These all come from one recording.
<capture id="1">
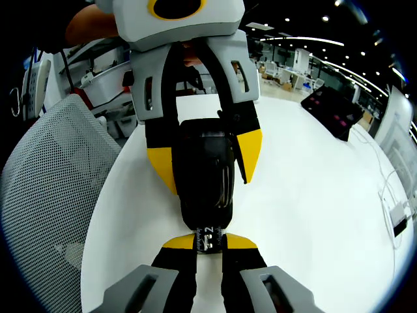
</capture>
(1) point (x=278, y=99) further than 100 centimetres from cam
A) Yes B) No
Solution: B)
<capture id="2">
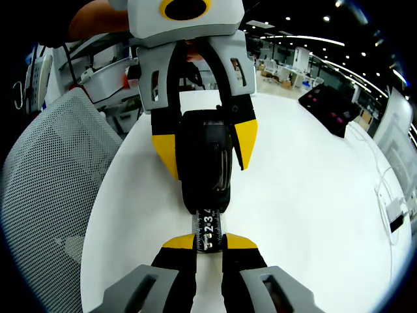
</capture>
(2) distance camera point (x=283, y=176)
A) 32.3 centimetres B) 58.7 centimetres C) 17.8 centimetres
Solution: C)
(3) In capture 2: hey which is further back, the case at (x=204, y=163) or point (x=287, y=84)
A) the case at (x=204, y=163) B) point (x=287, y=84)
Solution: B)
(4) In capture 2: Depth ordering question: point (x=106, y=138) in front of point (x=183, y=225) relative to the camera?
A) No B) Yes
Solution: A)
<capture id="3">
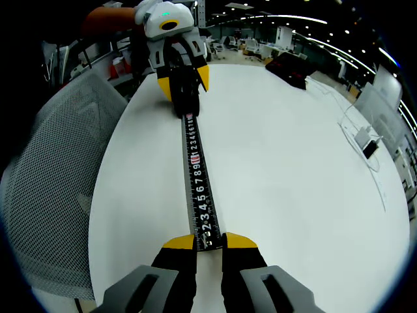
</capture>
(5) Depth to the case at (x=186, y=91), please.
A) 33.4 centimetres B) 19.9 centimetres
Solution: B)
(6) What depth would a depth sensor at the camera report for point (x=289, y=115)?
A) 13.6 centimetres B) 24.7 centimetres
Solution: B)
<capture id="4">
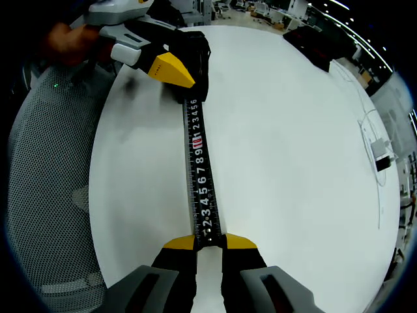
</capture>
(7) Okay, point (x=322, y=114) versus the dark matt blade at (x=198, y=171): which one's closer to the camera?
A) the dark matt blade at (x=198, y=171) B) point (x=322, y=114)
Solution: A)
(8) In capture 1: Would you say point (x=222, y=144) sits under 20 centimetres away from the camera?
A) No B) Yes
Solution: B)
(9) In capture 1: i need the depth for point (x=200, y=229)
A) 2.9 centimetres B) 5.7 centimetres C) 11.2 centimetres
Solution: C)
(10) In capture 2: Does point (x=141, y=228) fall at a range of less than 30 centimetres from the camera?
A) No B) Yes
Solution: B)
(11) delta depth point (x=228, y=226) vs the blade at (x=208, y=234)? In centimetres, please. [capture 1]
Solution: 2.4 centimetres
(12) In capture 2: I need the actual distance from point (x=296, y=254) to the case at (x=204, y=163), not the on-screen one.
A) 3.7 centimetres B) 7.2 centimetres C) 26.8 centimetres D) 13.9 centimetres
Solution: D)
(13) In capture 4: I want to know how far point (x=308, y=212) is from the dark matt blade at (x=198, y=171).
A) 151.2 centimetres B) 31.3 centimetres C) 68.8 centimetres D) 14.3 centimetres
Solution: D)
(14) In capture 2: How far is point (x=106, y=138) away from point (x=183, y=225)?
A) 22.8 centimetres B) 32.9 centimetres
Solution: A)
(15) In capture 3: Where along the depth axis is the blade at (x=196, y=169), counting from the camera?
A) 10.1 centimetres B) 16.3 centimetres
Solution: B)
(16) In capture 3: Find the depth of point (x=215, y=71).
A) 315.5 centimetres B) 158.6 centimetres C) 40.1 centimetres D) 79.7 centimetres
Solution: C)
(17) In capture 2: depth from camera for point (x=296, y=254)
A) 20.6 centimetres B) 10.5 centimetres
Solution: B)
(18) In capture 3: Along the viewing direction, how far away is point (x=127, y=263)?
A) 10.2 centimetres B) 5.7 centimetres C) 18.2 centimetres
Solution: A)
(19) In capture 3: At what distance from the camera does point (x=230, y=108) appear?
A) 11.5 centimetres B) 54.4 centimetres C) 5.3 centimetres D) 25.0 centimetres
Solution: D)
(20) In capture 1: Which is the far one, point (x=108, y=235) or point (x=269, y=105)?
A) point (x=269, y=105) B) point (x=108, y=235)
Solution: A)
